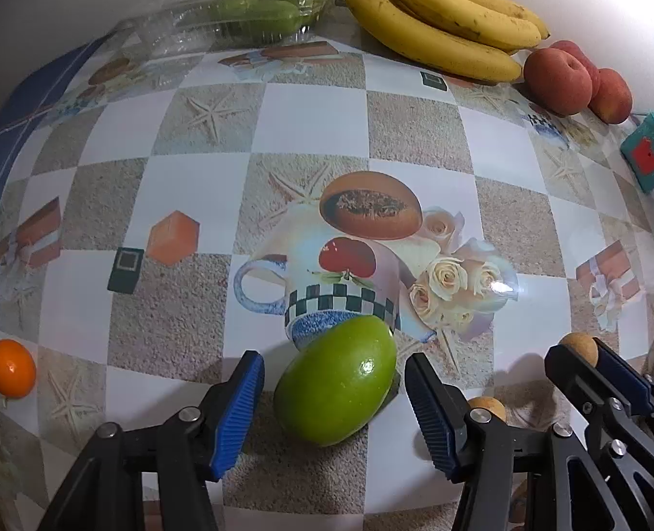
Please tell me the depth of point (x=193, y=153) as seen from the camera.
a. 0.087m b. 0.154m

b.

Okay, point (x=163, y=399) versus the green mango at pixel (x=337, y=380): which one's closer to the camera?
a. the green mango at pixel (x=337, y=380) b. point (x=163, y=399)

a.

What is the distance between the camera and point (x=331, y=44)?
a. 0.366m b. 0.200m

b.

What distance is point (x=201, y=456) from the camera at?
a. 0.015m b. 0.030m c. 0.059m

c.

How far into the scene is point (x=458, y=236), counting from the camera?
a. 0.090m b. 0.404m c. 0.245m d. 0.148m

d.

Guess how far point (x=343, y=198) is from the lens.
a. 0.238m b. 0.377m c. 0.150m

c.

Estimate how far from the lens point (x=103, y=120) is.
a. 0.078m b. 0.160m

b.

